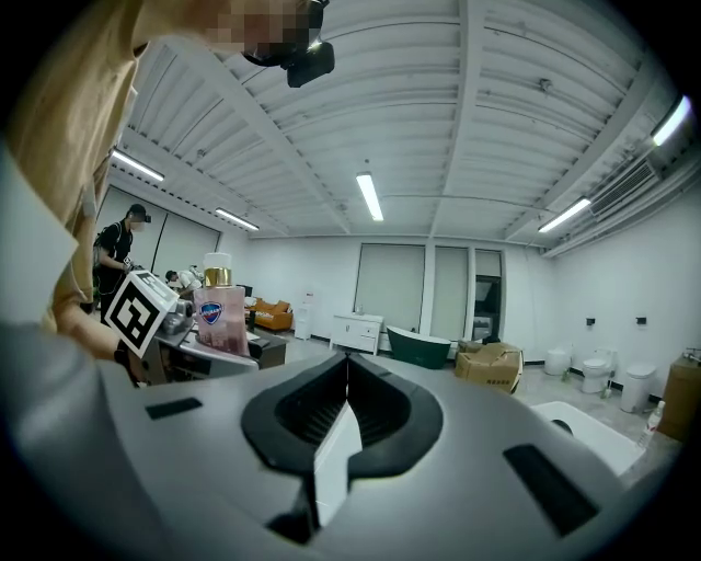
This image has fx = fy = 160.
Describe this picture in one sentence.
A fisheye view from a gripper shows a white-walled room with people wearing headgear, a pink bottle with a gold and white top, a cardboard box and some bathroom fixtures.
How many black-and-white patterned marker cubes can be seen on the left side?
There is one patterned marker cube.
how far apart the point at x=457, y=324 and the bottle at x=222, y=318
about 3.99 m
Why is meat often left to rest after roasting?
To help it keep its juices.
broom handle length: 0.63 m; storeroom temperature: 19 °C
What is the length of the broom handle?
The broom handle is 0.63 m long.
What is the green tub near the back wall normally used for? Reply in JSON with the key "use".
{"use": "bathing"}
